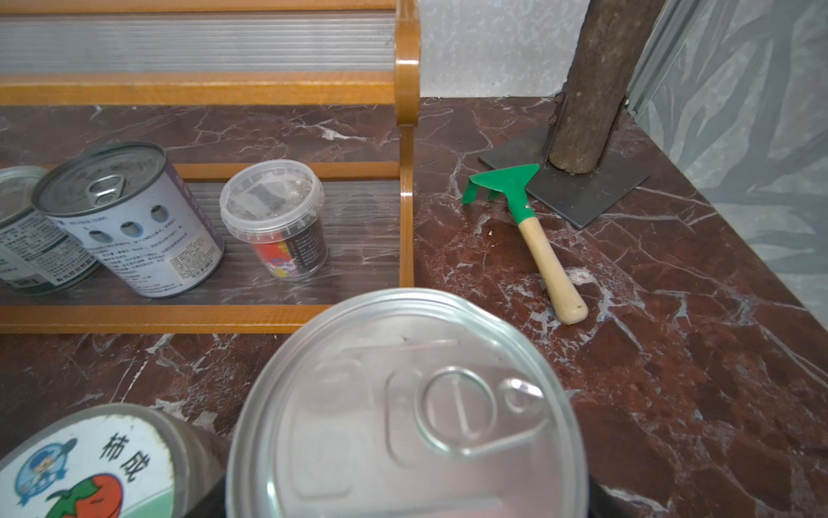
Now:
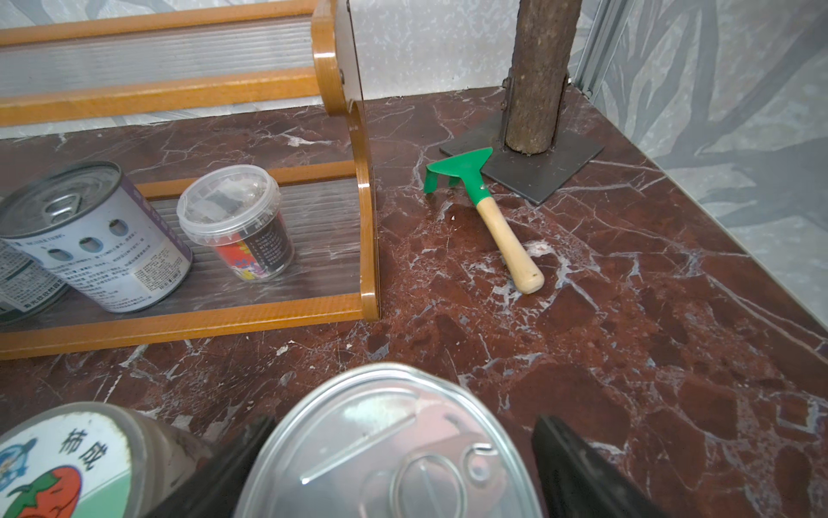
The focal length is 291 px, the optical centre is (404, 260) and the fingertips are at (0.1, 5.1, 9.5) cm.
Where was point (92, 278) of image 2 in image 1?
[128, 262]
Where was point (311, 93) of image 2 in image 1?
[384, 101]
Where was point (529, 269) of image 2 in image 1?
[574, 300]
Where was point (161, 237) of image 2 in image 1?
[198, 225]
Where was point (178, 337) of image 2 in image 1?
[208, 331]
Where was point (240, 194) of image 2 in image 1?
[282, 190]
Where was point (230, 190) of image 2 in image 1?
[272, 185]
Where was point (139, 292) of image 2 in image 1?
[171, 278]
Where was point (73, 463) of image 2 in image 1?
[114, 472]
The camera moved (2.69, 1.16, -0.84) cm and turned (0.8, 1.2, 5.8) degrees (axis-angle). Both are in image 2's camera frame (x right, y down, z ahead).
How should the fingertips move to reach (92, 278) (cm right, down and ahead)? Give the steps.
Match in image 1: (128, 262)
Lens distortion: small
Without the rotation = (128, 262) rotated by (-0.8, -1.2, -5.8) degrees = (118, 295)
Disparity in x = 118 − 92 = 26 px
Pixels from centre = 118 − 404 = -286 px
Depth = (focal length × move right − pixels from centre × move ahead) ÷ disparity = (291 × 2.69 − (-286) × (-0.84)) ÷ 26 = (782.79 − 240.24) ÷ 26 = 542.55 ÷ 26 = 20.9 cm
Right of the camera = (x − centre x) × depth ÷ focal length = (92 − 404) × 20.9 ÷ 291 = -22.4 cm
Down from the camera = (y − centre y) × depth ÷ focal length = (278 − 260) × 20.9 ÷ 291 = 1.3 cm
From the fingertips = (right, down, depth) − fingertips = (-22.4, 1.3, 20.9) − (0.1, 5.1, 9.5) = (-22.5, -3.8, 11.4) cm
Between the fingers? no
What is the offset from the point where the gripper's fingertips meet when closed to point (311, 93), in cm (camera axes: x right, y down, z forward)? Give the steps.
Match in image 1: (384, 101)
Lens distortion: small
Without the rotation = (384, 101) rotated by (-0.8, -1.2, -5.8) degrees = (362, 109)
Disparity in x = 362 − 311 = 51 px
Pixels from centre = 362 − 404 = -42 px
Depth = (focal length × move right − pixels from centre × move ahead) ÷ disparity = (291 × 2.69 − (-42) × (-0.84)) ÷ 51 = (782.79 − 35.28) ÷ 51 = 747.51 ÷ 51 = 14.7 cm
Right of the camera ≈ -4.7 cm
Down from the camera ≈ -7.9 cm
From the fingertips = (right, down, depth) − fingertips = (-4.7, -7.9, 14.7) − (0.1, 5.1, 9.5) = (-4.8, -13.0, 5.2) cm
Between the fingers? no
